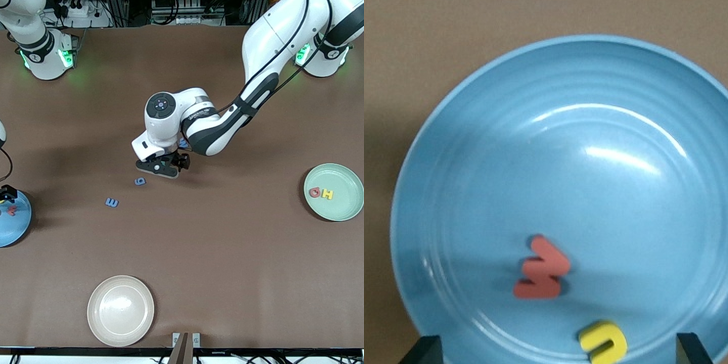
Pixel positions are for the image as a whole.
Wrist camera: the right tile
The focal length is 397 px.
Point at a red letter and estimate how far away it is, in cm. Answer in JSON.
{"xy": [543, 269], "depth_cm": 21.0}
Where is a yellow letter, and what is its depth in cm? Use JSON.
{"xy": [602, 345], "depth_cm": 22.4}
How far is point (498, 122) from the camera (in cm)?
19.6
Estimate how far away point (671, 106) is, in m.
0.206
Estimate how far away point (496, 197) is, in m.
0.207
